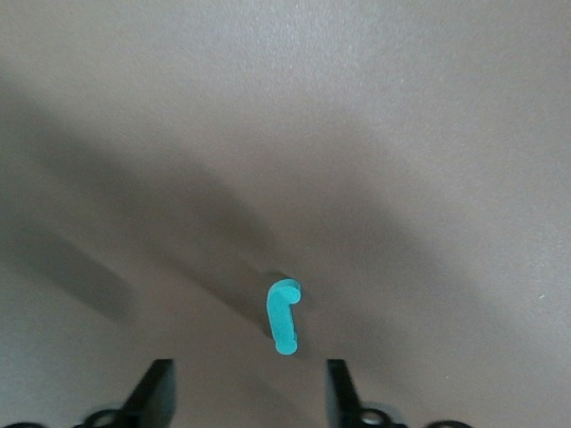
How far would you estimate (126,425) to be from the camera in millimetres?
111

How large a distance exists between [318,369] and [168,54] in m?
0.151

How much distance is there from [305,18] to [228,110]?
0.142ft

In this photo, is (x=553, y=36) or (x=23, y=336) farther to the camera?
(x=23, y=336)

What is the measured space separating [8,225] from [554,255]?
0.766 feet

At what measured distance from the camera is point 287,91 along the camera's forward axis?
6.18 inches

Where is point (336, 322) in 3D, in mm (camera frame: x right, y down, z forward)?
(23, 49, 185)

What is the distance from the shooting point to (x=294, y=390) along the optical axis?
0.195 m

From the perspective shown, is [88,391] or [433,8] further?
[88,391]

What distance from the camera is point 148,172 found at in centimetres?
16.5

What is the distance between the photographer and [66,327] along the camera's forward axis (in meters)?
0.186

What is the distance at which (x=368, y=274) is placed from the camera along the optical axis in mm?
178

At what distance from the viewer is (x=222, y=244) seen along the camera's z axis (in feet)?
0.571

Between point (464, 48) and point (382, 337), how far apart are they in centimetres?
12.4

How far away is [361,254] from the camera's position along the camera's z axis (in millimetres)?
175

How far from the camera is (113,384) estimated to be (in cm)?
19.4

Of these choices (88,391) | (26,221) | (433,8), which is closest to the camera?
(433,8)

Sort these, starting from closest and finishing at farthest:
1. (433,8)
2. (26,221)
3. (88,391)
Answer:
1. (433,8)
2. (26,221)
3. (88,391)

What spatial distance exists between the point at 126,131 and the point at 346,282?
0.363 feet

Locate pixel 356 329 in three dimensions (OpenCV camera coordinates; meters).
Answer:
(0.032, 0.052, 0.185)

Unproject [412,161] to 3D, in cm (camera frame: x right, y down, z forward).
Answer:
(5.0, -2.1, 16.4)

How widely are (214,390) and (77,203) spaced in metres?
0.108

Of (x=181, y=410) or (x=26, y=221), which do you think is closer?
(x=26, y=221)
